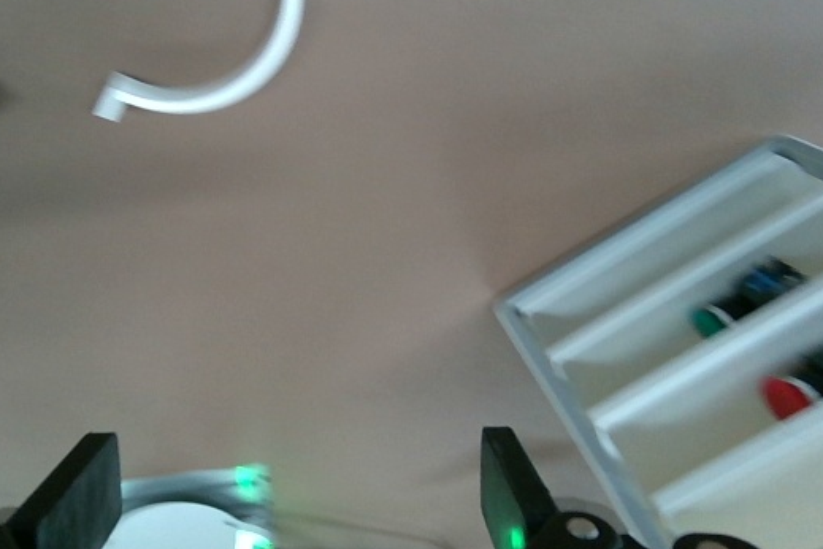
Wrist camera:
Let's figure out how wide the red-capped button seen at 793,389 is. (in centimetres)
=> 2.7 cm
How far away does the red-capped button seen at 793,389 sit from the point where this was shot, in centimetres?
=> 40.4 cm
